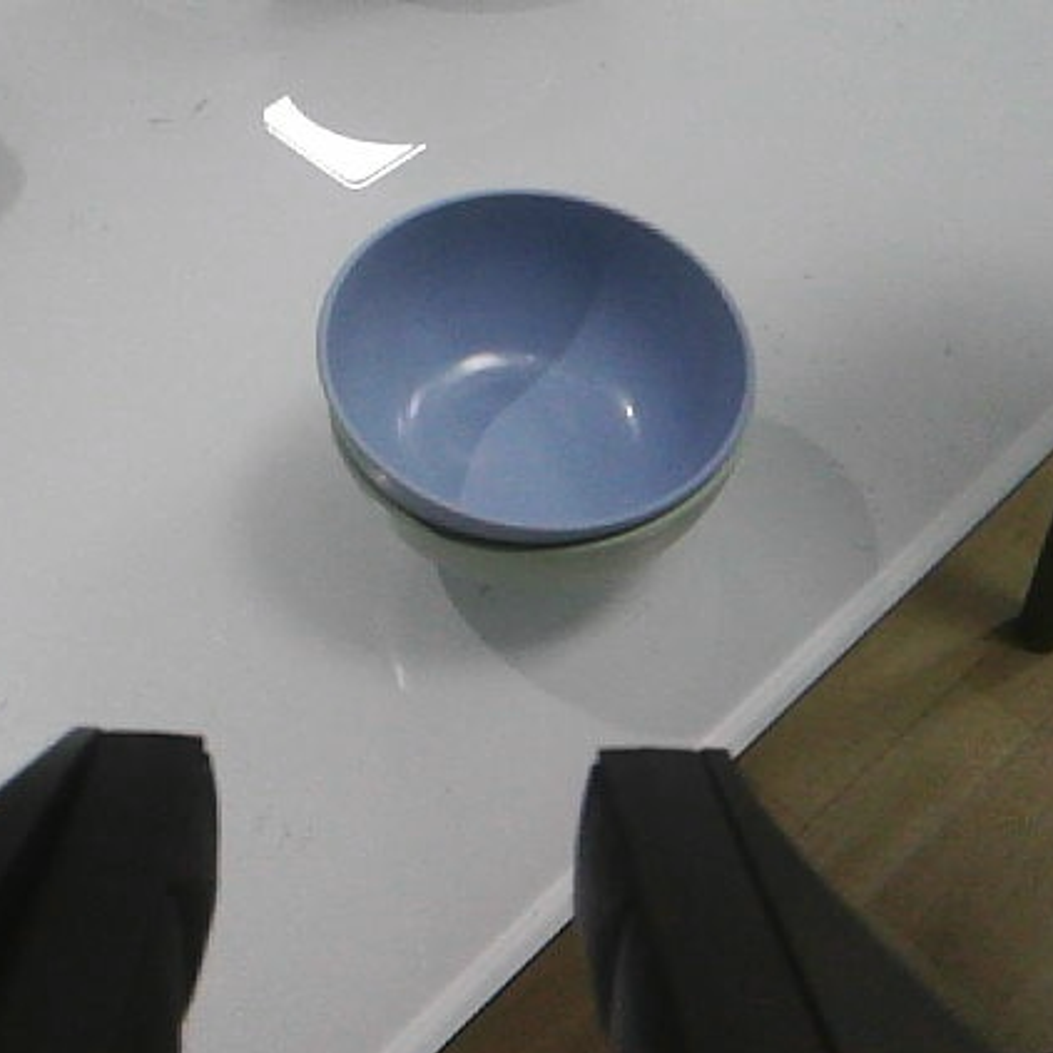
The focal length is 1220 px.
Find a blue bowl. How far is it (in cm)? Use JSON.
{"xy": [536, 367], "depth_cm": 43.4}
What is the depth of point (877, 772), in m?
1.132
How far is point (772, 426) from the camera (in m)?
0.435
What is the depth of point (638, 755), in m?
0.114
